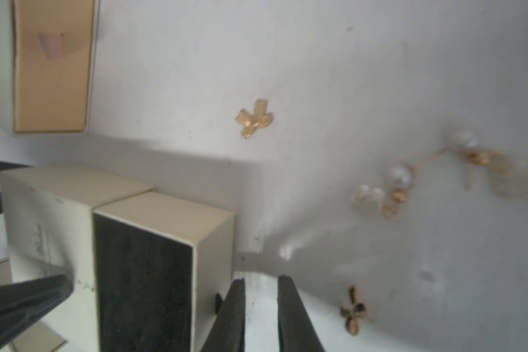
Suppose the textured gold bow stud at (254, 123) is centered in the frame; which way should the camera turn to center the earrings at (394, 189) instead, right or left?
Right.
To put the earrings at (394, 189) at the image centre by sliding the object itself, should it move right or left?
Left.
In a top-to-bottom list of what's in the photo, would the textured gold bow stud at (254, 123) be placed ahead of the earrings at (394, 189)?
Yes.
